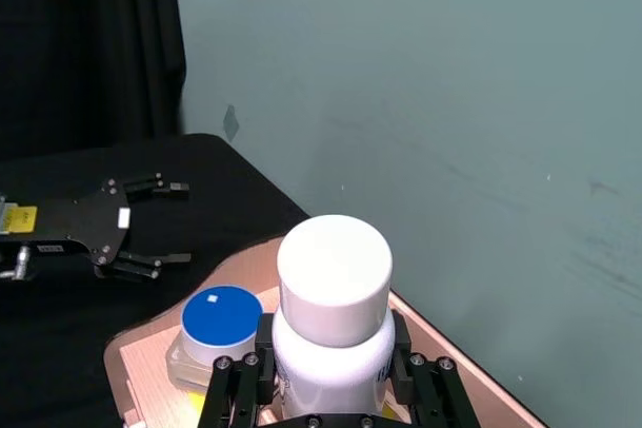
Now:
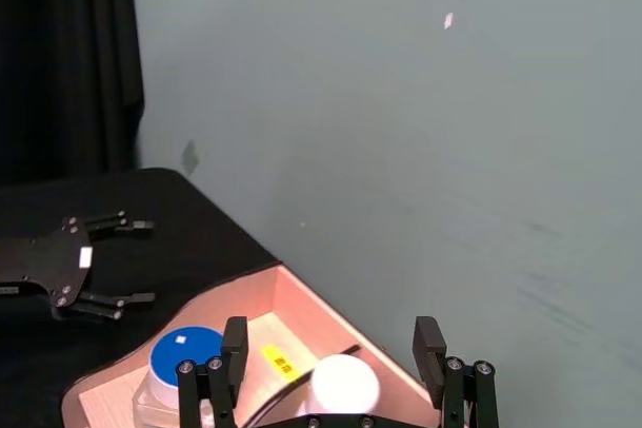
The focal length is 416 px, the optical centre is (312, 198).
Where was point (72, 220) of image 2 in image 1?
[111, 182]
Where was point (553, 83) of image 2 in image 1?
[628, 18]
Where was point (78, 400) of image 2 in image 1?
[119, 353]
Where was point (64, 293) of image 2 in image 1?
[104, 252]
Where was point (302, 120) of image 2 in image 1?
[341, 78]
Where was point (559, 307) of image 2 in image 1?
[622, 276]
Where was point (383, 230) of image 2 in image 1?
[426, 192]
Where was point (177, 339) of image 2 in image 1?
[209, 298]
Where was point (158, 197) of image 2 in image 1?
[200, 162]
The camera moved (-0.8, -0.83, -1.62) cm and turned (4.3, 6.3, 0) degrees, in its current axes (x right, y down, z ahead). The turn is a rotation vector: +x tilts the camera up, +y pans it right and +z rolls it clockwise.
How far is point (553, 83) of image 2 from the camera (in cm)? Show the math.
Match in image 1: (628, 18)
Lens distortion: small
Without the rotation = (628, 18) rotated by (-4.3, -6.3, 0) degrees = (554, 65)
Shift in y = 65 - 83 = -18 px
Pixels from centre = 65 - 198 = -133 px
Depth = (focal length · move down - pixels from centre · move ahead) / shift = (416 · (-0.83) - (-133) · (-1.62)) / (-18) = (-345.28 - 215.46) / (-18) = -560.74 / (-18) = 31.2 cm
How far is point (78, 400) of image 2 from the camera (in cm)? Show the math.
Match in image 1: (119, 353)
Lens distortion: small
Without the rotation = (119, 353) rotated by (-4.3, -6.3, 0) degrees = (52, 401)
Shift in x = 52 - 78 = -26 px
Pixels from centre = 52 - 312 = -260 px
Depth = (focal length · move right - pixels from centre · move ahead) / shift = (416 · (-0.8) - (-260) · (-1.62)) / (-26) = (-332.8 - 421.2) / (-26) = -754 / (-26) = 29.0 cm
